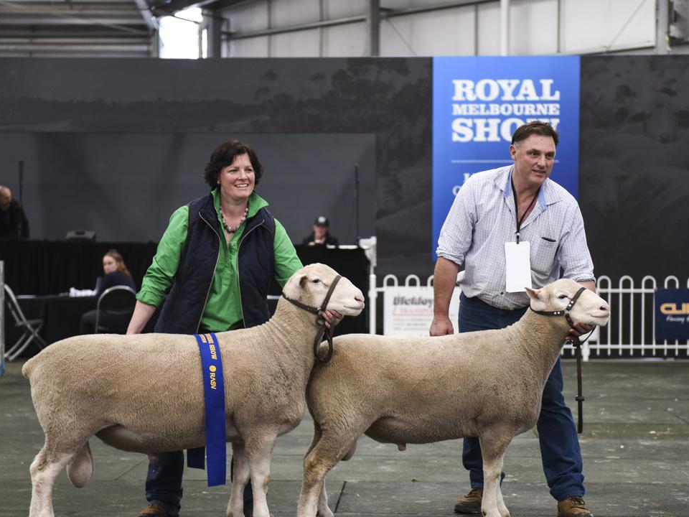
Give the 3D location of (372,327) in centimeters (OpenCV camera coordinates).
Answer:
(35, 87, 1240)

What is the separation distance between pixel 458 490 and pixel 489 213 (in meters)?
1.61

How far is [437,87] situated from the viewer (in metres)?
13.0

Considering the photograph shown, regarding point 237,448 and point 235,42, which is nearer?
point 237,448

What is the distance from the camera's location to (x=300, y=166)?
16789 mm

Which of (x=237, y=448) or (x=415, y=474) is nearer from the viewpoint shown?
(x=237, y=448)

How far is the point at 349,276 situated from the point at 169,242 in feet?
27.4

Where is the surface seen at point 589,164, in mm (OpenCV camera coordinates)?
(3215, -1229, 12947)

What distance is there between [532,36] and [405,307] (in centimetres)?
1203

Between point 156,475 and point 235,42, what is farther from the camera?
point 235,42

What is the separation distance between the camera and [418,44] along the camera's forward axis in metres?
23.4

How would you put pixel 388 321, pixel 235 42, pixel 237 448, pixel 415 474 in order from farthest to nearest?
1. pixel 235 42
2. pixel 388 321
3. pixel 415 474
4. pixel 237 448

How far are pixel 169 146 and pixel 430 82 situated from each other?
18.6 ft

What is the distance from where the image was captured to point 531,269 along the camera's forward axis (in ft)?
15.2

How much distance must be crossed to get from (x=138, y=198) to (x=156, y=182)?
0.45 meters

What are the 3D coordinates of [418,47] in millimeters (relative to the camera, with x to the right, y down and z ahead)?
(1755, -4977, 23359)

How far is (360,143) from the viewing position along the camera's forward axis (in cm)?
1683

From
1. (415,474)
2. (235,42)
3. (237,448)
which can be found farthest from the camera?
(235,42)

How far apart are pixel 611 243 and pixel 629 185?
2.63 ft

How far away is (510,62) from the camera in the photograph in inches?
503

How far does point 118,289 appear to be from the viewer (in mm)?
10844

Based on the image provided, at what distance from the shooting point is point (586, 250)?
464 centimetres

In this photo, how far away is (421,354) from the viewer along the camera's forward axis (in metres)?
4.15
